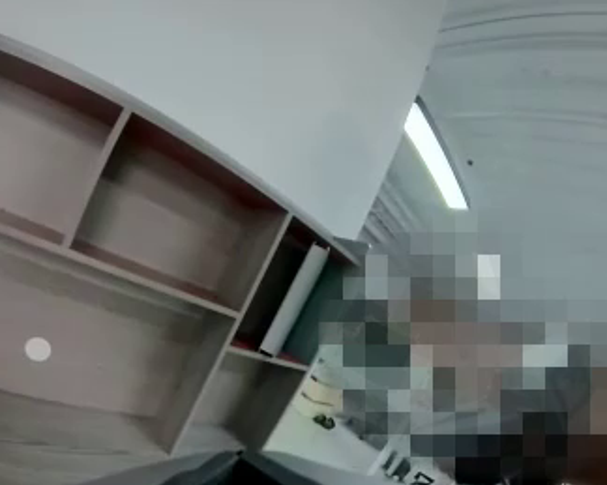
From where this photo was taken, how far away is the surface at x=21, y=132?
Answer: Somewhere near 319 millimetres.
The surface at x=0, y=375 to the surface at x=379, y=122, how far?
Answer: About 1127 millimetres apart.
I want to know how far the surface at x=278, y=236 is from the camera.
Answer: Approximately 515 millimetres.
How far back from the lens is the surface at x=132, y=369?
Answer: About 477 millimetres from the camera.
